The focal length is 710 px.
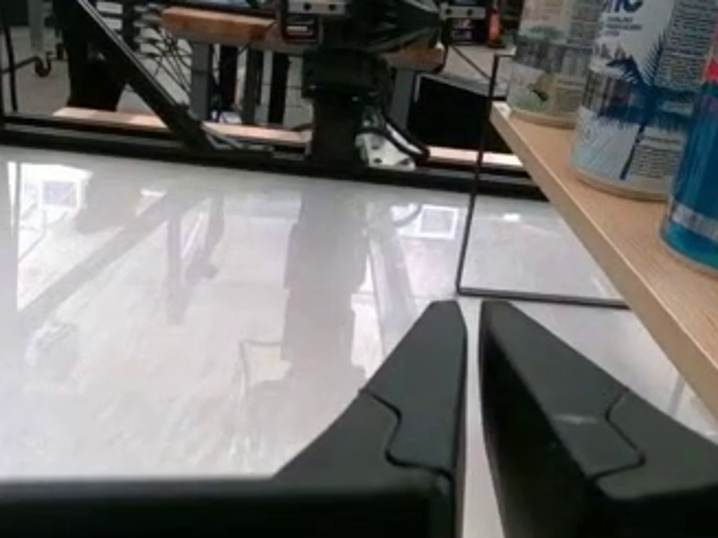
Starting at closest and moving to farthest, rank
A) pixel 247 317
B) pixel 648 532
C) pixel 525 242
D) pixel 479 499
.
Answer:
1. pixel 648 532
2. pixel 479 499
3. pixel 247 317
4. pixel 525 242

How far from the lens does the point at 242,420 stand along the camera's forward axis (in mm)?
365

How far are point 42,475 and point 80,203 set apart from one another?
0.326 meters

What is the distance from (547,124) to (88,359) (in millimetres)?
299

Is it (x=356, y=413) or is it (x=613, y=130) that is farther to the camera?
(x=613, y=130)

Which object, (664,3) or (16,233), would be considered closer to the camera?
(664,3)

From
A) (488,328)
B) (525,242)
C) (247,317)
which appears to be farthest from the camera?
(525,242)

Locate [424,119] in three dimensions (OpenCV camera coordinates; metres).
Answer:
(0.262, -0.587, 2.746)

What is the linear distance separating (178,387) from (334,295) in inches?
5.67

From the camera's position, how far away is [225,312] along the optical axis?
46.0 centimetres

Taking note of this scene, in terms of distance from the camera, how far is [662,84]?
295mm

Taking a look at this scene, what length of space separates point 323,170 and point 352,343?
33.7 cm

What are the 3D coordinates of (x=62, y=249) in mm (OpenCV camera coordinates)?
(-209, -15, 516)

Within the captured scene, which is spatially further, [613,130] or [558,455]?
[613,130]

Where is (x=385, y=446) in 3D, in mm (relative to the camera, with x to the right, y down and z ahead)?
(2, 16, 64)

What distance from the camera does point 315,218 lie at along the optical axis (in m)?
0.624

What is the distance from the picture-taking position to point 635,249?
24.8 centimetres

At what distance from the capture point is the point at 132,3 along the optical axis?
219.1 centimetres

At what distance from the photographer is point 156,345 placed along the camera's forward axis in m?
0.419

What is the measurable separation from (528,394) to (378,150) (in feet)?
2.360

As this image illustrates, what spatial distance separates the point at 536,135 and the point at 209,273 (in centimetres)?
24.7

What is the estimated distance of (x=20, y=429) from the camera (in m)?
0.344

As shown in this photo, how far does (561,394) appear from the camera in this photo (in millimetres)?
74
